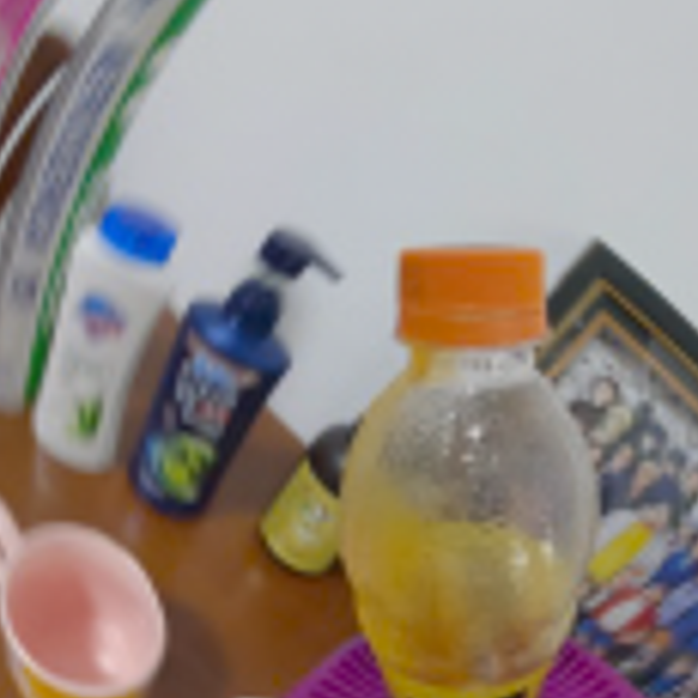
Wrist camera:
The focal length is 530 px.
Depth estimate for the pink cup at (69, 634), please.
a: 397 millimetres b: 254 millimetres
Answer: b: 254 millimetres
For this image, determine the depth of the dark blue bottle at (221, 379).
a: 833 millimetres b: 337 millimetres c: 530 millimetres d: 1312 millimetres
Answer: b: 337 millimetres
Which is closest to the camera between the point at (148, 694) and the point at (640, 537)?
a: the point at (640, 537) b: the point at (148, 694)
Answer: b: the point at (148, 694)
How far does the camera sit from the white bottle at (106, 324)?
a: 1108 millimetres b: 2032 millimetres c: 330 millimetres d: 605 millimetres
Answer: c: 330 millimetres
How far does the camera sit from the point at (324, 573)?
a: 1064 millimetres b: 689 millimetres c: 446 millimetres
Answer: c: 446 millimetres
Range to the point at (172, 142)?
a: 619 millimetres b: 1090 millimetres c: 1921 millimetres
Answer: a: 619 millimetres
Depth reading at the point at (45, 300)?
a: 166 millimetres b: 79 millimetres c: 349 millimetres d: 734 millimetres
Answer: c: 349 millimetres
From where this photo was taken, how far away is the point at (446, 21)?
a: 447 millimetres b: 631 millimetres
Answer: a: 447 millimetres
